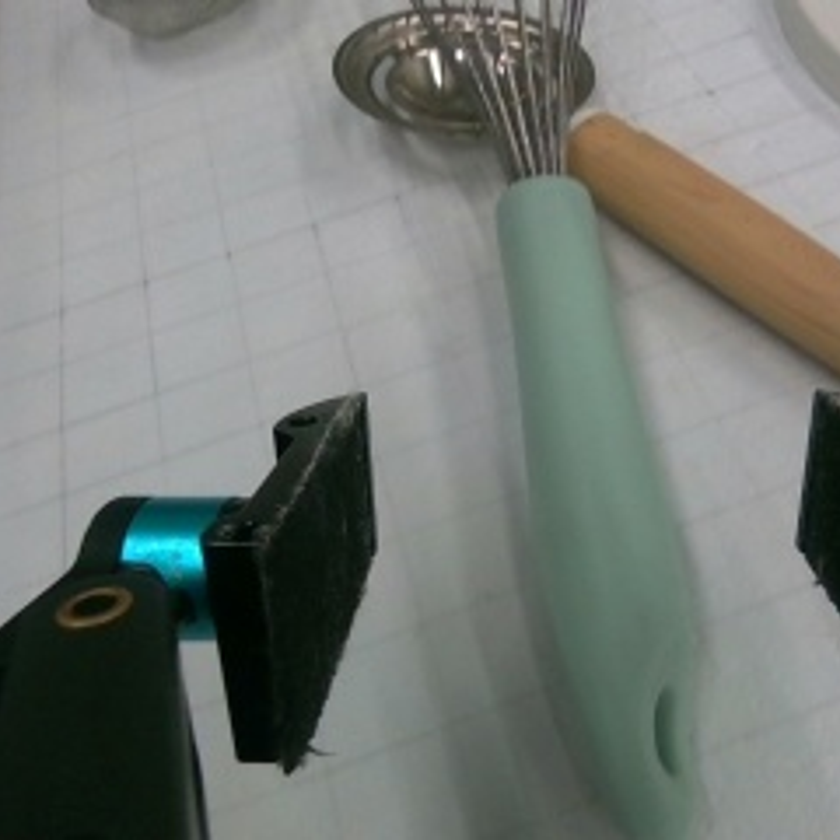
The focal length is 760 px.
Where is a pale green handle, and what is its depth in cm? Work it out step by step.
Position in the image: (607, 533)
Endpoints: (535, 520), (666, 498)
Size in the image = √((666 − 535)² + (520 − 498)²) = 133 px
Physical size ≈ 2.4 cm
Distance from the camera = focal length × physical size ÷ size in the image = 760 × 2.4 ÷ 133 = 13.7 cm
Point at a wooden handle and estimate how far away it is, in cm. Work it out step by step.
Position in the image: (754, 257)
Endpoints: (774, 325), (825, 250)
Size in the image = √((825 − 774)² + (325 − 250)²) = 91 px
Physical size ≈ 1.9 cm
Distance from the camera = focal length × physical size ÷ size in the image = 760 × 1.9 ÷ 91 = 15.9 cm
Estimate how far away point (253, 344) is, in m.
0.189
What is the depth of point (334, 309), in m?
0.192
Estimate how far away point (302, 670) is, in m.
0.073
